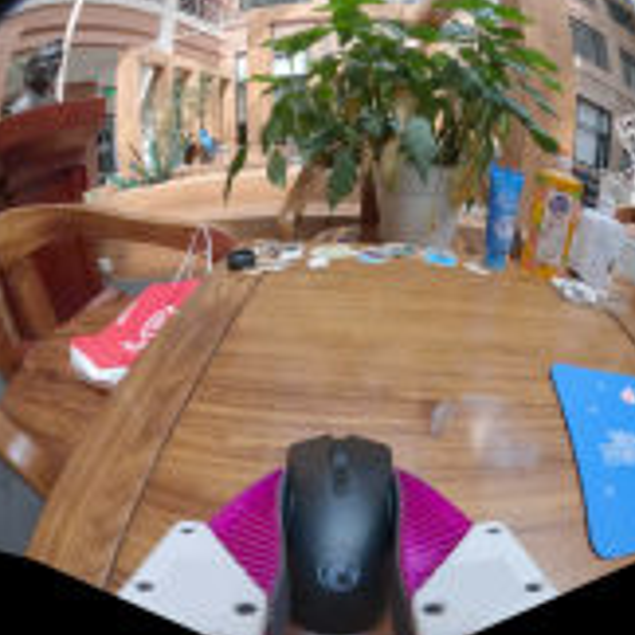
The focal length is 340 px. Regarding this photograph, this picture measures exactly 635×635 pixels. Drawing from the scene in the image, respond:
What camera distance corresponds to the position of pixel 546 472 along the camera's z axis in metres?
0.184

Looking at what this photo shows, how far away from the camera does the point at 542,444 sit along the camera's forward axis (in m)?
0.205

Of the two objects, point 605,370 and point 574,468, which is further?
point 605,370

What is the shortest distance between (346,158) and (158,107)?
19.374ft

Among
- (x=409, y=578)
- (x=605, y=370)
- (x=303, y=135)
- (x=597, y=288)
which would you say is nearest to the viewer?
(x=409, y=578)

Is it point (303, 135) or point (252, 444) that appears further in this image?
point (303, 135)

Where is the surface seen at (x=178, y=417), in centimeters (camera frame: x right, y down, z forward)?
(-10.9, 7.5, 24.4)

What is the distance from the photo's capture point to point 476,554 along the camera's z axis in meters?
0.074

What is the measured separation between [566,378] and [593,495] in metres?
0.137

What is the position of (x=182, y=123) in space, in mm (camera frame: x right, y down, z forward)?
(-2496, -3589, 5158)

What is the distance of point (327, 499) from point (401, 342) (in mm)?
225

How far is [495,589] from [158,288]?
75.7cm

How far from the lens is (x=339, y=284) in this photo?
43.4 cm

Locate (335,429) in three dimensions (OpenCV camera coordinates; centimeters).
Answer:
(1.2, 7.9, 23.5)

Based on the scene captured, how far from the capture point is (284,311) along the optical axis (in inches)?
14.85

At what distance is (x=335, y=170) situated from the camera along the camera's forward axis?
787 millimetres

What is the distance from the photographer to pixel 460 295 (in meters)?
0.406

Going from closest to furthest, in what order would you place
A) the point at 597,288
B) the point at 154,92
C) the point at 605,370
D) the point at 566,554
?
the point at 566,554
the point at 605,370
the point at 597,288
the point at 154,92

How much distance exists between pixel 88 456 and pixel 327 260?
1.302ft

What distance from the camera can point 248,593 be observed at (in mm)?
65

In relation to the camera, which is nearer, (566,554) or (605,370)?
(566,554)

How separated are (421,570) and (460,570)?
0.038 ft

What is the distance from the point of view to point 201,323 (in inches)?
14.03
